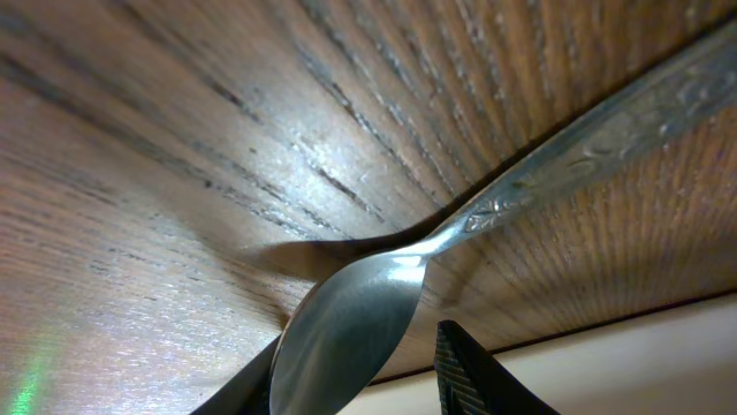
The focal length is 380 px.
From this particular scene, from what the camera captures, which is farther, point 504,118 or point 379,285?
point 379,285

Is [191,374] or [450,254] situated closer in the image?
[450,254]

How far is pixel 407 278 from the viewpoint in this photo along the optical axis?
2.96 inches

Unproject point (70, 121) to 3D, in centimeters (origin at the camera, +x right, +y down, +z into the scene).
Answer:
(-3.1, -0.9, 3.8)

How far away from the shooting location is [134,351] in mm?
100

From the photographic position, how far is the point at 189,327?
0.301 ft

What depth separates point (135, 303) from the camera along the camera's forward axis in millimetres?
76

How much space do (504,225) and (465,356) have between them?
2.7 cm

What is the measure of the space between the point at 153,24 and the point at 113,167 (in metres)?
0.020

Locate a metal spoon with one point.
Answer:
(347, 339)

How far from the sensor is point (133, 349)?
10.0cm

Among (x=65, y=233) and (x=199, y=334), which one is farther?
(x=199, y=334)

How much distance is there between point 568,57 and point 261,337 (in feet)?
0.326

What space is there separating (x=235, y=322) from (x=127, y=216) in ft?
0.162

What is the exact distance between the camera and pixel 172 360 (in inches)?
4.43

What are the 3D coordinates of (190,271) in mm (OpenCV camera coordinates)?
(-32, 11, 67)

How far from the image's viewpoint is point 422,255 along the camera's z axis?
72mm

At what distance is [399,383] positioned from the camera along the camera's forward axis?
17.6 centimetres
